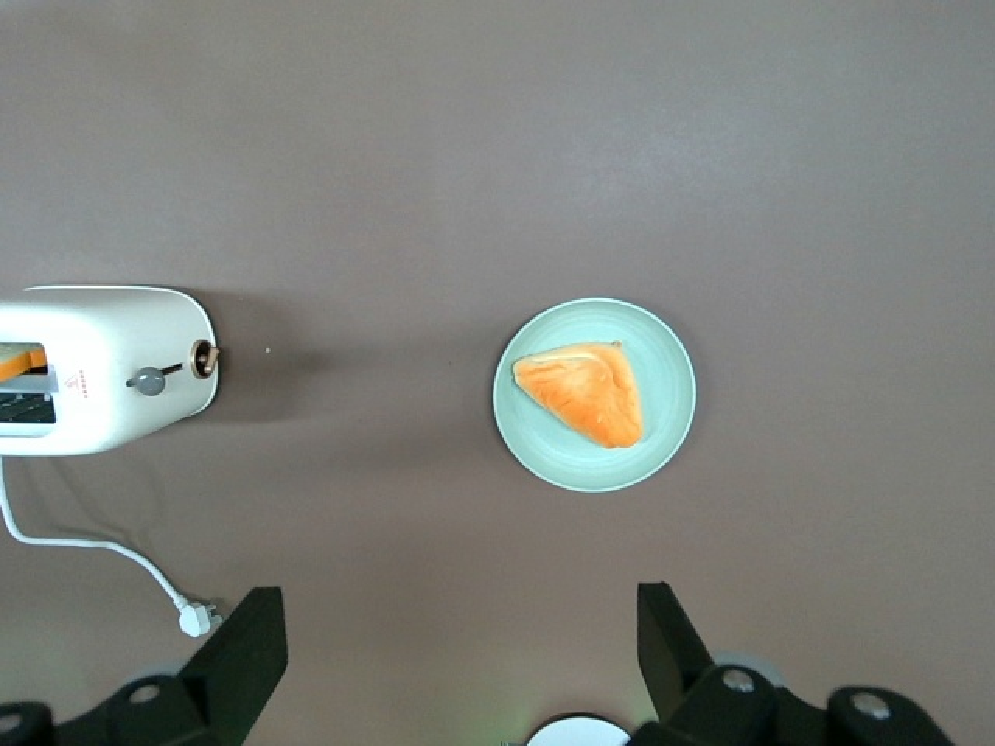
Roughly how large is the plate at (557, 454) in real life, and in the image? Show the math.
Real size: about 20.1 cm
Edges: (493, 395), (695, 395)
Apparent size = 695 - 493 = 202 px
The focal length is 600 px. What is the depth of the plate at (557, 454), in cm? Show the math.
Depth = focal length * real size / apparent size = 600 * 20.1 / 202 = 59.7 cm
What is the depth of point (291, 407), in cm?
64.3
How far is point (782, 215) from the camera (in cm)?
56.5
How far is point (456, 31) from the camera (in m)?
0.55
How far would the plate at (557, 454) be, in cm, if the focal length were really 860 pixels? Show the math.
Depth = focal length * real size / apparent size = 860 * 20.1 / 202 = 85.6 cm
